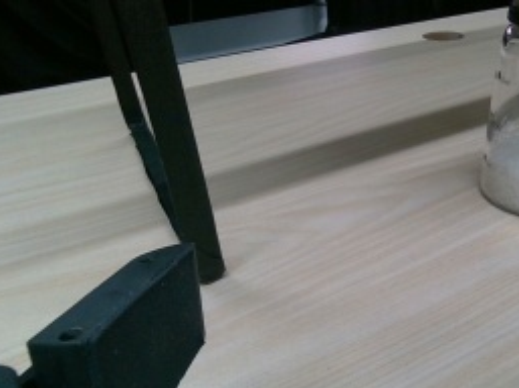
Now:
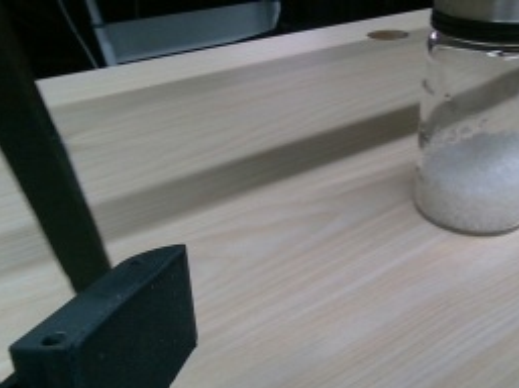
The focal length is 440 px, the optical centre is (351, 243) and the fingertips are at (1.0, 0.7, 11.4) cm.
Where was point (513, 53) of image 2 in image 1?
out of view
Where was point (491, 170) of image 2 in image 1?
out of view
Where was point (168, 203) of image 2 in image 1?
[250, 182]
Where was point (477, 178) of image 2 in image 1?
out of view
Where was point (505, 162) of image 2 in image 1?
out of view
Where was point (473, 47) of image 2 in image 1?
out of view
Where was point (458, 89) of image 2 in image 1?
out of view
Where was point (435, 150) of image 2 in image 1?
[501, 140]
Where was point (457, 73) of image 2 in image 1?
out of view
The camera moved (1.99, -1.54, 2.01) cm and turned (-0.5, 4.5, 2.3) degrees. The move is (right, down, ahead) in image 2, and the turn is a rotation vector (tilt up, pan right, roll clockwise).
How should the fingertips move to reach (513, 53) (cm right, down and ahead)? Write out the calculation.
Match in image 1: out of view, so can't triangulate
Estimated depth: about 19.2 cm
Right of the camera = (x - centre x) * depth / focal length = (513 - 351) * 19.2 / 440 = 7.1 cm
Down from the camera = (y - centre y) * depth / focal length = (53 - 243) * 19.2 / 440 = -8.3 cm
Offset = (right, down, depth) - fingertips = (7.1, -8.3, 19.2) - (1.0, 0.7, 11.4) = (6.1, -9.0, 7.8) cm
Is that point where the fingertips would close? no
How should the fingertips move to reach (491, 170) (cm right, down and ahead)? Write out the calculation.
Match in image 1: out of view, so can't triangulate
Estimated depth: about 22.1 cm
Right of the camera = (x - centre x) * depth / focal length = (491 - 351) * 22.1 / 440 = 7.0 cm
Down from the camera = (y - centre y) * depth / focal length = (170 - 243) * 22.1 / 440 = -3.7 cm
Offset = (right, down, depth) - fingertips = (7.0, -3.7, 22.1) - (1.0, 0.7, 11.4) = (6.0, -4.4, 10.7) cm
Is that point where the fingertips would close? no
